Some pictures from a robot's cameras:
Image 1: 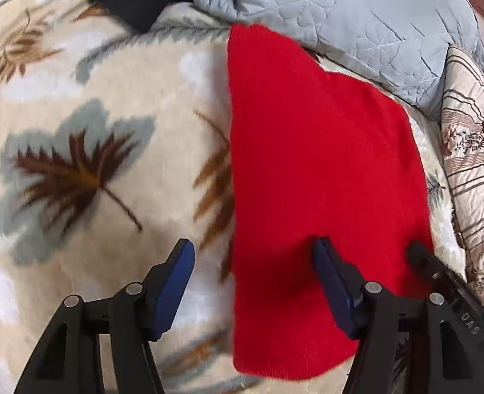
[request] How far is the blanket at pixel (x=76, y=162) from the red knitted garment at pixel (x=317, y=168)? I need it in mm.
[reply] about 176 millimetres
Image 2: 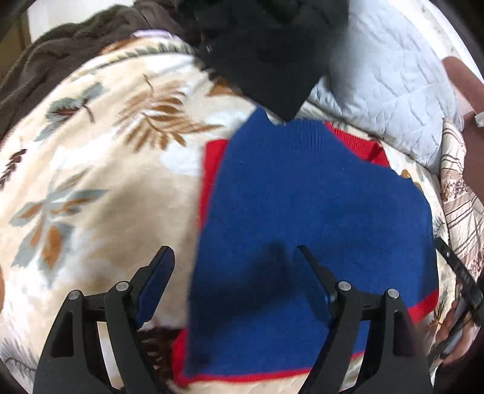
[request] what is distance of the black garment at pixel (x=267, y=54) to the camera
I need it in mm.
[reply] about 204 millimetres
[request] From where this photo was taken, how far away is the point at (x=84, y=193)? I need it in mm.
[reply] about 142 millimetres
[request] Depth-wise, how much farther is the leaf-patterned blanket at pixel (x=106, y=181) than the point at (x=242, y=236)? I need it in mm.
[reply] about 26 millimetres
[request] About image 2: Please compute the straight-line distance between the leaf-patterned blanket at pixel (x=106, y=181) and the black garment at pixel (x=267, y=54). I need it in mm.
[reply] about 259 millimetres
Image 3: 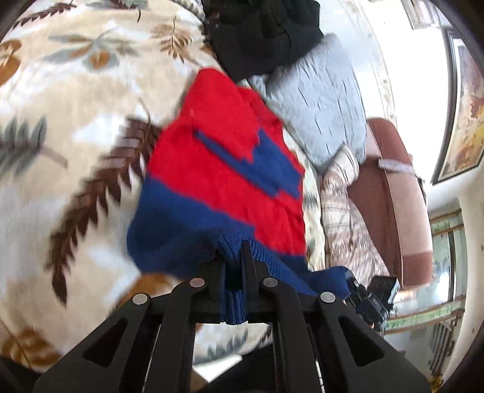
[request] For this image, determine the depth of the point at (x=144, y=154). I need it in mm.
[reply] about 199 millimetres
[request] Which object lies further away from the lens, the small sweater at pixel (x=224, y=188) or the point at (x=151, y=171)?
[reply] the small sweater at pixel (x=224, y=188)
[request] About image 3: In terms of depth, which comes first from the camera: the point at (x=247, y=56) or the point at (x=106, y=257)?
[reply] the point at (x=106, y=257)
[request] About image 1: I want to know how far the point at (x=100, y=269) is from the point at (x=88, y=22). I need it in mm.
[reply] about 293 millimetres
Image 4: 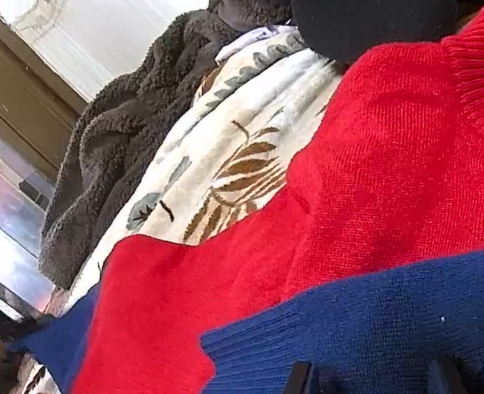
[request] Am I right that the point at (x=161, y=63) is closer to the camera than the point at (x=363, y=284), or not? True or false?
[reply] false
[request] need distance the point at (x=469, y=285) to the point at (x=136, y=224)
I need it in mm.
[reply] about 453 millimetres
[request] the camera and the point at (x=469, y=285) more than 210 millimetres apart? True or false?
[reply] false
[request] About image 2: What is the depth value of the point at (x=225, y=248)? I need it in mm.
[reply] about 123 millimetres
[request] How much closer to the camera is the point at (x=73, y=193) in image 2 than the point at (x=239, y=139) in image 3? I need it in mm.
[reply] 167 millimetres
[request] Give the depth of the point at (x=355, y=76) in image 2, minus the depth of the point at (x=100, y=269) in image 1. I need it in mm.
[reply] 83 millimetres
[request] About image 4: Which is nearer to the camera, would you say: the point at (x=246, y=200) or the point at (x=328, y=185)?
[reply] the point at (x=328, y=185)
